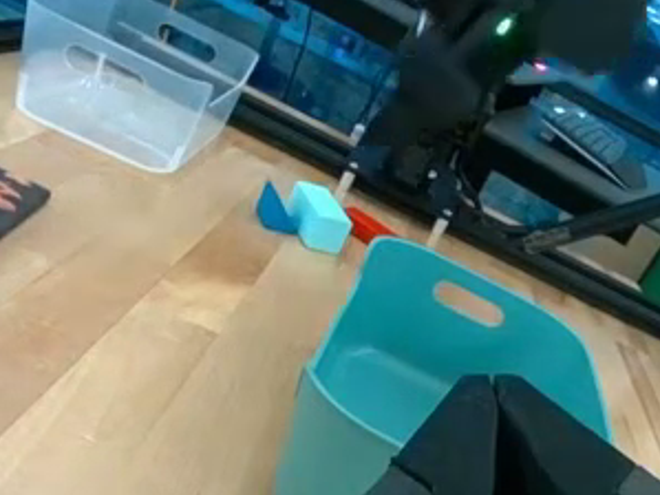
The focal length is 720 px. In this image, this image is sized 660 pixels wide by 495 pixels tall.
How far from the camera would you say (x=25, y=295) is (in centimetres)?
38.8

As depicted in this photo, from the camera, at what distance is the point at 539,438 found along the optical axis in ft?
0.26

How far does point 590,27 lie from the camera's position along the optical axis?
460 millimetres

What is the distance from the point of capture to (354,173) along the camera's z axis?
2.484 ft

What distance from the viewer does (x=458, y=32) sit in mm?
527

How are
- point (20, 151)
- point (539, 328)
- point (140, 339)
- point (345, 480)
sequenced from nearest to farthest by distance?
point (345, 480)
point (140, 339)
point (539, 328)
point (20, 151)

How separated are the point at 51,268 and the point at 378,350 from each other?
19.9 cm

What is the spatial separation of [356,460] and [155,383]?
13.4cm

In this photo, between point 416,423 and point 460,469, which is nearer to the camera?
point 460,469

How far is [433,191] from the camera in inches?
29.77

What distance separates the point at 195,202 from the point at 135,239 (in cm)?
9.7

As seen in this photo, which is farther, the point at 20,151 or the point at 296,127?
the point at 296,127

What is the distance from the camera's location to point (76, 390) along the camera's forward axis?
0.34 m

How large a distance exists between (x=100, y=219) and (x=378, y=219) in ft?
0.98

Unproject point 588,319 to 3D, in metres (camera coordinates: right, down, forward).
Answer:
(0.275, 0.076, 0.728)

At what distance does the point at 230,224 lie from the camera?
0.57 metres

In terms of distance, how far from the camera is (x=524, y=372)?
17.54 inches

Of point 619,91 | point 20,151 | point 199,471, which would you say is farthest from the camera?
point 619,91

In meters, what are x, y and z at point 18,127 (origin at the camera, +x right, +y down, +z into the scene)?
(-0.224, -0.087, 0.558)

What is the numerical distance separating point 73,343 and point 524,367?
0.26 metres

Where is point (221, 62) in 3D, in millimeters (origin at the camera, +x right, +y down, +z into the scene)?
(-104, -183, 741)

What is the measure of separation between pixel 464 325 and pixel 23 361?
9.91 inches

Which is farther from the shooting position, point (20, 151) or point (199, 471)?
point (20, 151)
